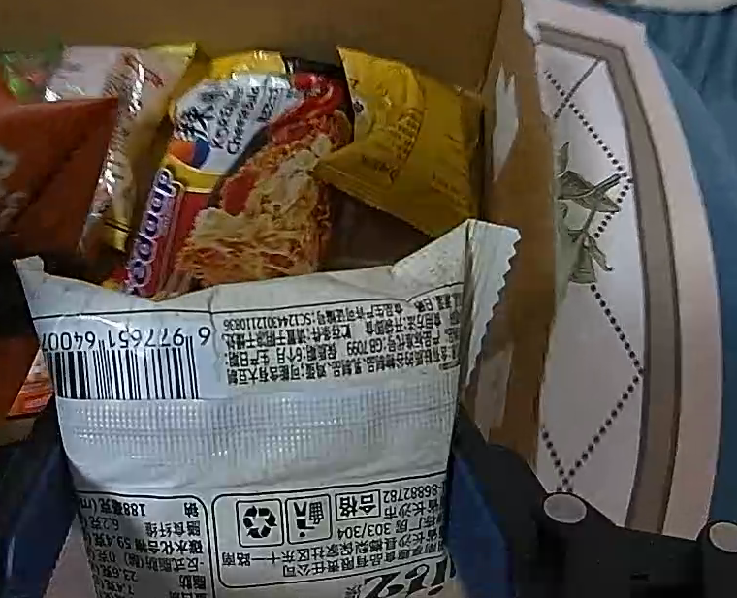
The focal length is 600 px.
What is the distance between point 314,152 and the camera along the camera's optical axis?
0.280 metres

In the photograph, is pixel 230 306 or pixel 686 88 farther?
pixel 686 88

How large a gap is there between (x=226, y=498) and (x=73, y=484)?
0.089 feet

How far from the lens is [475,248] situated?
10.8 centimetres

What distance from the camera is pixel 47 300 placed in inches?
3.53

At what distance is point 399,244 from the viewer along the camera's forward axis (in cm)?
30.1

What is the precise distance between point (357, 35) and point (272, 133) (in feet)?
0.239

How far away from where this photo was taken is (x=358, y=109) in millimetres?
271

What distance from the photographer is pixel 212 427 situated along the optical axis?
9.5cm

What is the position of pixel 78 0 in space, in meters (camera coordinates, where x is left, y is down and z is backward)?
(0.159, -0.167, -0.277)

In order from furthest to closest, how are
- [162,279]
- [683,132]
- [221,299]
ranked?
[683,132] → [162,279] → [221,299]

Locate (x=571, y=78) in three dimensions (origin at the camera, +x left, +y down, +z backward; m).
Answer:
(-0.138, -0.138, -0.358)

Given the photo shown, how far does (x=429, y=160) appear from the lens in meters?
0.269

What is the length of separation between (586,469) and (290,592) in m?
0.211

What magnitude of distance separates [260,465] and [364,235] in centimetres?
21.2

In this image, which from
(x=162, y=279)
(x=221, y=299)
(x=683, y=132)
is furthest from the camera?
(x=683, y=132)

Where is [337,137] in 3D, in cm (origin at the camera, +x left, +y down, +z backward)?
(1.4, -7.8, -28.4)

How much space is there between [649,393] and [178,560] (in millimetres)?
255

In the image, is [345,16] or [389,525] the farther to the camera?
[345,16]

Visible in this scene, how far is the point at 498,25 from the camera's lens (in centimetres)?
27.8

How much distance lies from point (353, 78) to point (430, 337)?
0.687ft

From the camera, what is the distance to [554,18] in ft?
1.261

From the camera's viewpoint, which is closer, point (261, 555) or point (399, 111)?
point (261, 555)
